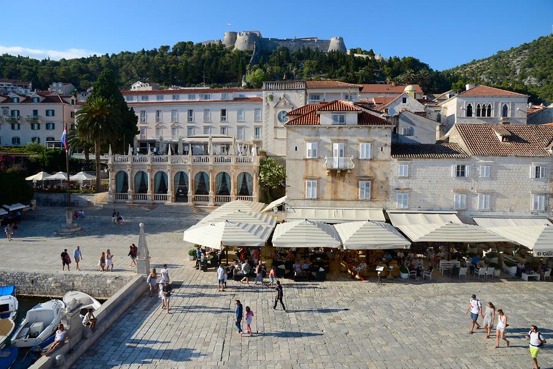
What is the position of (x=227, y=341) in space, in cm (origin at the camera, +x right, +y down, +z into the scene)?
(-180, 579, 1322)

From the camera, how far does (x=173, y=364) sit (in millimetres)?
11781

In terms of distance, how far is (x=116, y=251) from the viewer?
84.0ft

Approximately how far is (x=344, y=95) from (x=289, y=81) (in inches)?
399

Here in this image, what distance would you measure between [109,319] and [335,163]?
1817 centimetres

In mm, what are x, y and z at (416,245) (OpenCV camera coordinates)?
(10106, 4398, 25969)

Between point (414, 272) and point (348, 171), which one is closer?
point (414, 272)

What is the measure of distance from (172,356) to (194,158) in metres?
29.4

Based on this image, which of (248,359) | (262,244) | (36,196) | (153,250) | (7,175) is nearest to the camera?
(248,359)

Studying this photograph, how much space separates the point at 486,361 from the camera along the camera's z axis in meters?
11.9

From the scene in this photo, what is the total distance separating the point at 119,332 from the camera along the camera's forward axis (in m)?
14.1

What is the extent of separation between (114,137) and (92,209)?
1034cm

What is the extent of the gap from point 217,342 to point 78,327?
4.93 meters

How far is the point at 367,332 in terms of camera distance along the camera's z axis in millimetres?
13844

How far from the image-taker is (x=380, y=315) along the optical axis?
601 inches

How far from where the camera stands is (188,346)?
507 inches

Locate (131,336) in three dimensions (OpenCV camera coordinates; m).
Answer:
(-5.57, 5.81, 13.76)

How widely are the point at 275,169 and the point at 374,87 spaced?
1936 inches

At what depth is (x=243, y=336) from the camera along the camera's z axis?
44.4ft

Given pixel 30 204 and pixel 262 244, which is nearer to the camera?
pixel 262 244

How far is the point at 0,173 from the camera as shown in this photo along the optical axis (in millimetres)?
34625

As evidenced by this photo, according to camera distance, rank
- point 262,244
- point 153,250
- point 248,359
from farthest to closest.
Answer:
point 153,250
point 262,244
point 248,359

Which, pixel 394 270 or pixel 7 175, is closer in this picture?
pixel 394 270
